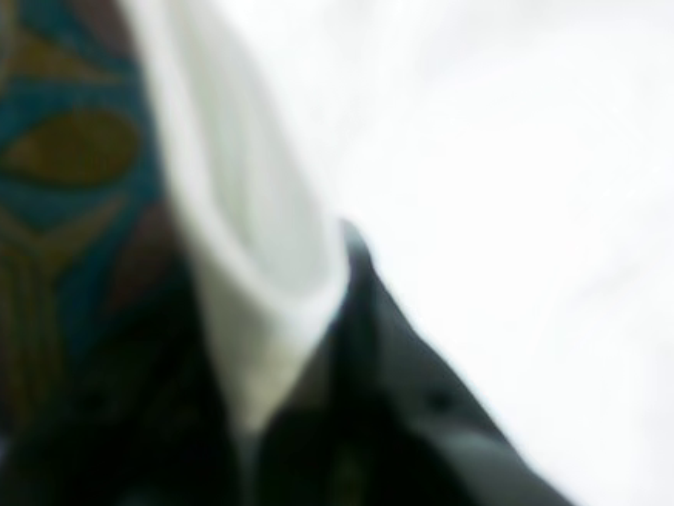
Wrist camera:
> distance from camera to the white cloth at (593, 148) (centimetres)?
roughly 15.2 centimetres
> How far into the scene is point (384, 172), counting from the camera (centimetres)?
roughly 12.5 centimetres
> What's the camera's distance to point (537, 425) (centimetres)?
roughly 15.1 centimetres
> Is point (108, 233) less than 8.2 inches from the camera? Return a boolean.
true
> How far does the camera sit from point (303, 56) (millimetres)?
roughly 115 millimetres
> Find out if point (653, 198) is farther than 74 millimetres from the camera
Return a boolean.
true
